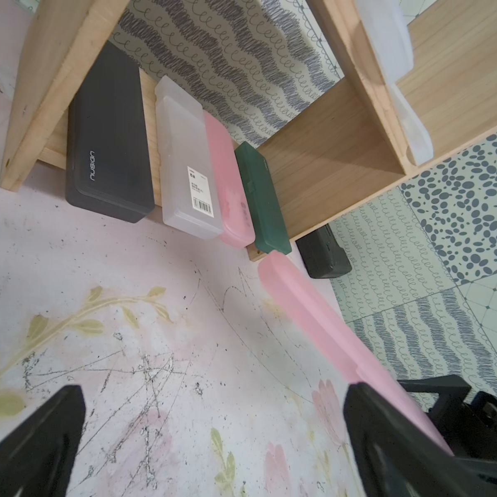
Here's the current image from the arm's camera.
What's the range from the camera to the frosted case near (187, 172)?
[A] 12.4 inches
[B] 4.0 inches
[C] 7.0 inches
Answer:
[A]
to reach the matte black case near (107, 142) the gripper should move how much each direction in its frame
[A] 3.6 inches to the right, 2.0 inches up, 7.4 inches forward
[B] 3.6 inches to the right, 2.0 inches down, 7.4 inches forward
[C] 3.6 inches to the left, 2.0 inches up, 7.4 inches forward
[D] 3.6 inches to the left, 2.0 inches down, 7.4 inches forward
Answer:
[C]
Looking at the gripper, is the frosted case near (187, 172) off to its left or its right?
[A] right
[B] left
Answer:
[B]
